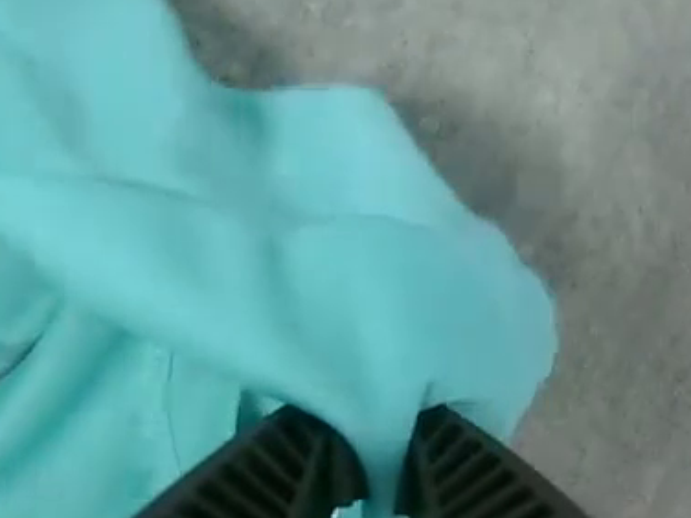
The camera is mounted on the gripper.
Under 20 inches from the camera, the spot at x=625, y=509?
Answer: yes
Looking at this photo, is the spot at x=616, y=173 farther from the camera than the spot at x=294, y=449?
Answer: yes
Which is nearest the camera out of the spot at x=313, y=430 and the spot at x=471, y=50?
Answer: the spot at x=313, y=430
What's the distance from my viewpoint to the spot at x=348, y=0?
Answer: 9.4 inches
